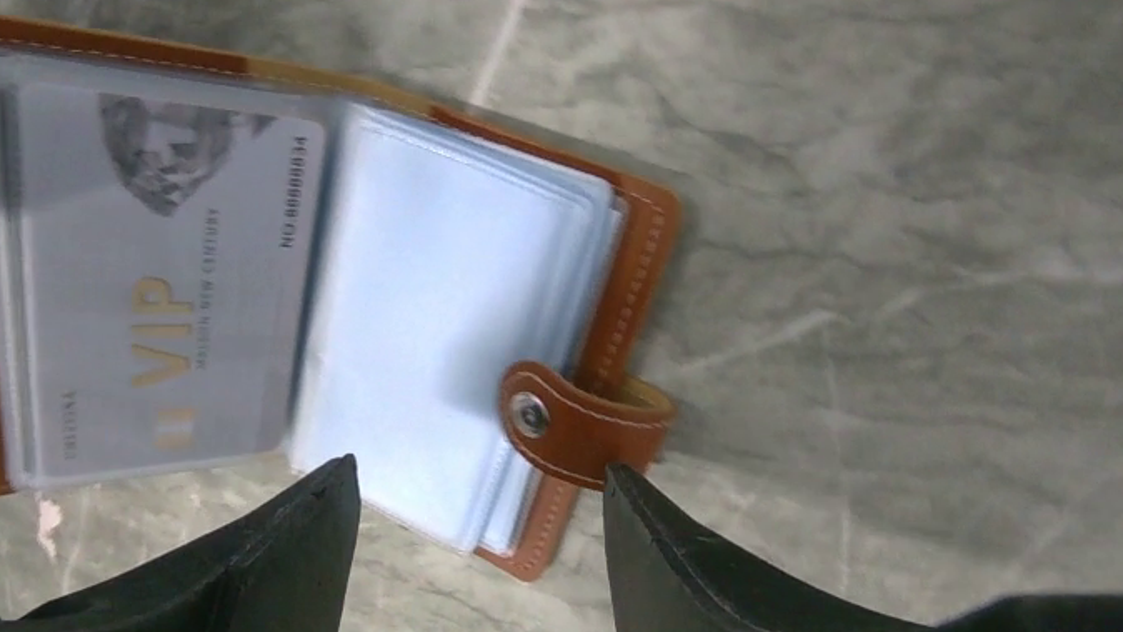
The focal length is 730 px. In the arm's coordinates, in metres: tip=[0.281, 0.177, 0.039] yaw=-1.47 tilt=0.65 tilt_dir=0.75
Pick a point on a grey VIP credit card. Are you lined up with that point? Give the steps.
Grey VIP credit card: pixel (160, 184)
Spot straight below the gripper: (502, 452)
Error right in the image ≈ -0.062 m
Error up in the image ≈ 0.057 m
Image right, in the arm's axes = (cos(yaw), sin(yaw)) = (cos(-1.47), sin(-1.47)) = (0.101, -0.995)
Image up, in the arm's axes = (-sin(yaw), cos(yaw)) = (0.995, 0.101)
Move = error right · image right + error up · image up = -0.062 · (0.101, -0.995) + 0.057 · (0.995, 0.101) = (0.050, 0.067) m
Target = tip + move = (0.281, 0.177) + (0.050, 0.067) = (0.331, 0.244) m
Length of the move = √(0.050² + 0.067²) = 0.084 m
Lined up (within 0.02 m)? 0.084 ≥ 0.02, so no
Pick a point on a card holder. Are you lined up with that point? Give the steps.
Card holder: pixel (254, 259)
Spot straight below the gripper: (502, 452)
Error right in the image ≈ -0.056 m
Error up in the image ≈ 0.040 m
Image right, in the arm's axes = (cos(yaw), sin(yaw)) = (cos(-1.47), sin(-1.47)) = (0.101, -0.995)
Image up, in the arm's axes = (-sin(yaw), cos(yaw)) = (0.995, 0.101)
Move = error right · image right + error up · image up = -0.056 · (0.101, -0.995) + 0.040 · (0.995, 0.101) = (0.034, 0.060) m
Target = tip + move = (0.281, 0.177) + (0.034, 0.060) = (0.315, 0.237) m
Length of the move = √(0.034² + 0.060²) = 0.069 m
Lined up (within 0.02 m)? 0.069 ≥ 0.02, so no
